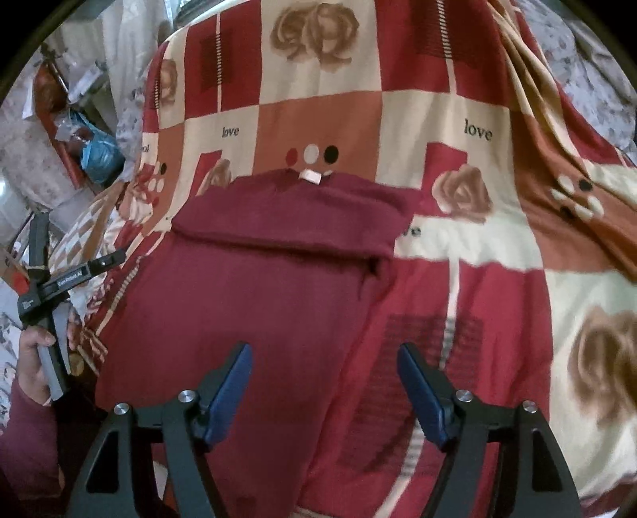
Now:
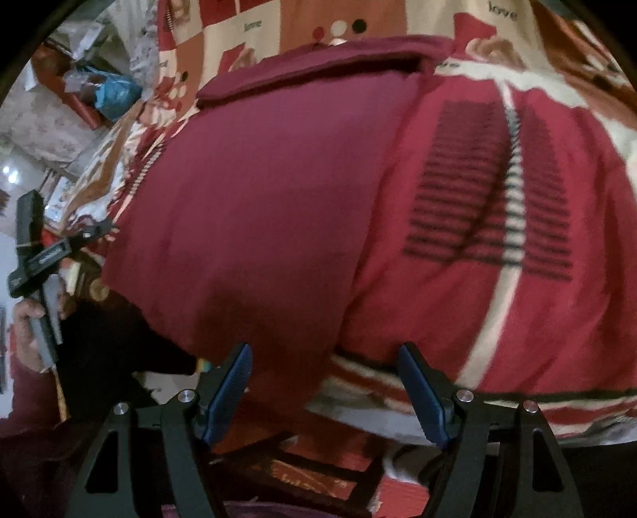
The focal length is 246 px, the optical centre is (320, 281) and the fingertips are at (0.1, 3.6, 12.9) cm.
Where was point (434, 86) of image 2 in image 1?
[388, 285]
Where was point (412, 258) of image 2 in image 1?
[342, 466]
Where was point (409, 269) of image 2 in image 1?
[339, 473]
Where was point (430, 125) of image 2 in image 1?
[375, 347]
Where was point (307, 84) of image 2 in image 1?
[273, 258]
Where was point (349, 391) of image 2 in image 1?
out of view
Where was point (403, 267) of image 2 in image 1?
[335, 472]
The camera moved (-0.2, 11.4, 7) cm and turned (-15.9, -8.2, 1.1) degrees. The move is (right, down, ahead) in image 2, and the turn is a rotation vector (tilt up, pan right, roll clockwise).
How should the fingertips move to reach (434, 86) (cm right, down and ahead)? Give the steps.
Same point in image 1: (388, 285)
Lens distortion: too large to triangulate
Depth by eye ≈ 15.4 cm
Right of the camera ≈ 10.4 cm
Down from the camera ≈ -17.9 cm
From the fingertips = (right, down, depth) − fingertips = (10.4, -17.9, 15.4) − (0.1, 3.6, 12.9) = (10.3, -21.5, 2.5) cm
Would the fingertips close on that exact spot? no
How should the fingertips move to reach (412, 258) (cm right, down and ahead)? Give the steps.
Same point in image 1: (342, 466)
Lens distortion: too large to triangulate
Depth by eye ≈ 12.1 cm
Right of the camera ≈ 4.7 cm
Down from the camera ≈ -1.2 cm
From the fingertips = (right, down, depth) − fingertips = (4.7, -1.2, 12.1) − (0.1, 3.6, 12.9) = (4.6, -4.8, -0.8) cm
Would the fingertips close on that exact spot? no
